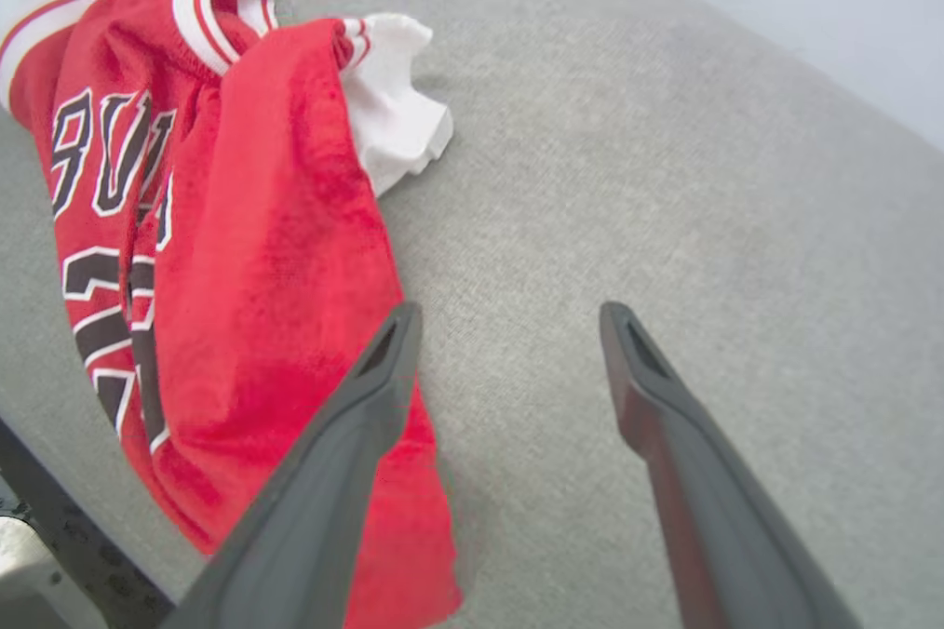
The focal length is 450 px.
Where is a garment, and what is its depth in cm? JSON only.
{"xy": [226, 239], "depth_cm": 16.3}
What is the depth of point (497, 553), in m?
0.20
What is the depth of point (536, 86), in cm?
27.8
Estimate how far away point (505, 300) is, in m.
0.23
